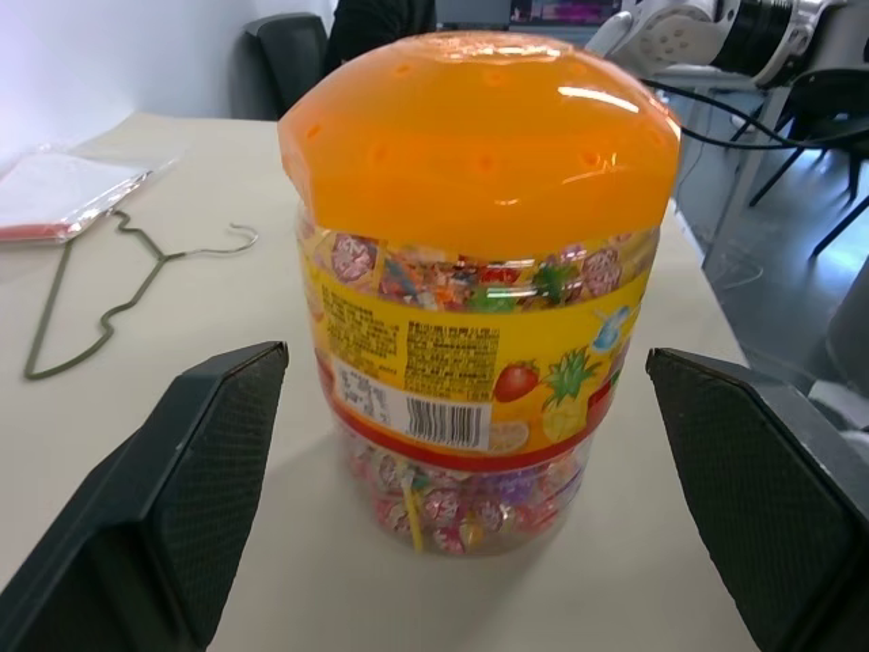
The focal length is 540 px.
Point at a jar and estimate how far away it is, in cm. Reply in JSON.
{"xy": [503, 322], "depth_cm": 15.4}
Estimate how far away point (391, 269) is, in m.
0.152
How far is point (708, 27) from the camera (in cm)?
39.9
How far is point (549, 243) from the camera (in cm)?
14.0
